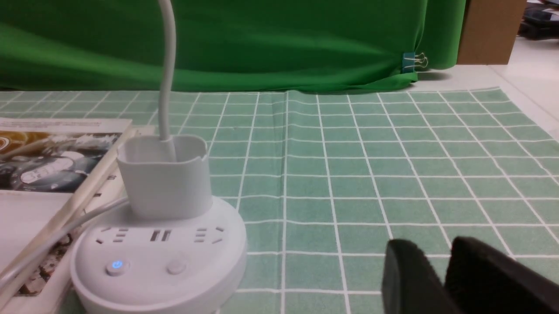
(1) How far is the spot at pixel column 380, row 31 from where the picture was taken? Measure in m.
Solution: 0.624
(2) I'd like to know which is nearer the camera: the spot at pixel column 478, row 169 or the spot at pixel column 21, row 216.
Solution: spot at pixel column 21, row 216
(3) Check which of the spot at pixel column 486, row 118 and the spot at pixel column 365, row 210 is farther from the camera.
Solution: spot at pixel column 486, row 118
(4) How far back from the lens is the spot at pixel column 500, row 97? Measure in m.
Solution: 0.627
